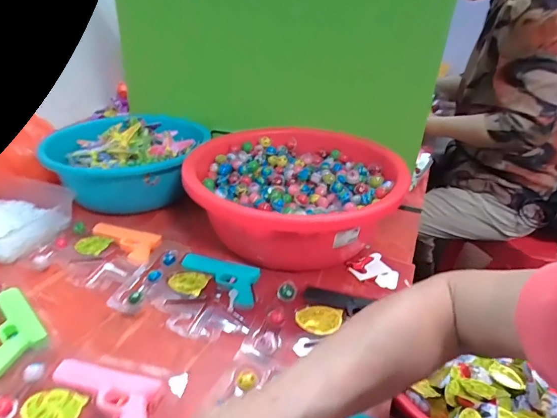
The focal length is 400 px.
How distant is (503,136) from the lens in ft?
2.647

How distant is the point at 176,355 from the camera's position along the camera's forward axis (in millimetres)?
439

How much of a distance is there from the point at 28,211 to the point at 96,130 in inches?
8.10

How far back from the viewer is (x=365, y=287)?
527 millimetres

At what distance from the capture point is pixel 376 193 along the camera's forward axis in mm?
549

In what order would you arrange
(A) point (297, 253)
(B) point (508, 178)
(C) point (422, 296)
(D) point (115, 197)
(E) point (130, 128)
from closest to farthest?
(C) point (422, 296) < (A) point (297, 253) < (D) point (115, 197) < (E) point (130, 128) < (B) point (508, 178)

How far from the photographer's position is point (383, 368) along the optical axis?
10.64 inches

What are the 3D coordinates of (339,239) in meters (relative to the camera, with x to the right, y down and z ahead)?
(0.077, 0.039, 0.504)

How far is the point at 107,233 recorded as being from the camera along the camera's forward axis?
60.0 cm

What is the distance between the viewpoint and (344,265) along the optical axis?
22.32 inches

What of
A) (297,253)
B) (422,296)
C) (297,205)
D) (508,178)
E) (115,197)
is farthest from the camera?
(508,178)

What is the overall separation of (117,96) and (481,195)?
3.304ft

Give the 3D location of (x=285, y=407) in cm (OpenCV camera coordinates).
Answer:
(0.4, 11.4, 23.2)

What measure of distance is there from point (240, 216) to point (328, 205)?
0.149 meters

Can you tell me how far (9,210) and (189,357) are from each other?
0.438m

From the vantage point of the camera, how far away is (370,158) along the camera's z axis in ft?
2.125

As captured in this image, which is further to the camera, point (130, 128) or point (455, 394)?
point (130, 128)

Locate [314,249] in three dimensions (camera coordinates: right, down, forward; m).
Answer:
(0.046, 0.052, 0.512)

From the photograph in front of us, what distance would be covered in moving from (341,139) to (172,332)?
15.87 inches

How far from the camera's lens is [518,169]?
0.931 m

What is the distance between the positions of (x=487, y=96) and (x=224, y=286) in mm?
772

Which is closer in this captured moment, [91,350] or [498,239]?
[91,350]
